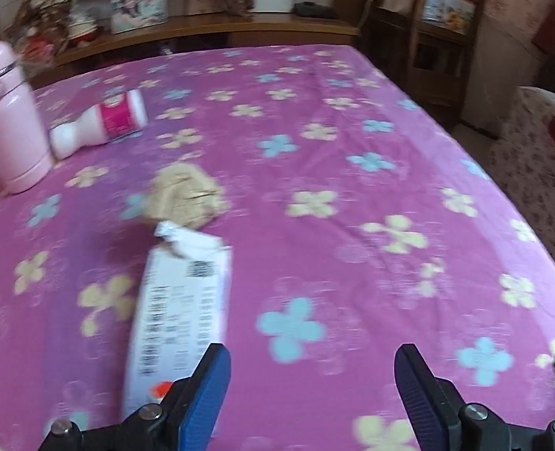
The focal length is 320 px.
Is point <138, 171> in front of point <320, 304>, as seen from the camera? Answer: no
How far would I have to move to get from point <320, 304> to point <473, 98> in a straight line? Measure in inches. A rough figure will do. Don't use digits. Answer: sixty-five inches
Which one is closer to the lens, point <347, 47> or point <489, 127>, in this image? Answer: point <347, 47>
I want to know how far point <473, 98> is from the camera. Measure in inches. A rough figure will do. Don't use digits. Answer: fifty-two inches
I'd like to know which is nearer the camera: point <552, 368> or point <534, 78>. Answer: point <552, 368>
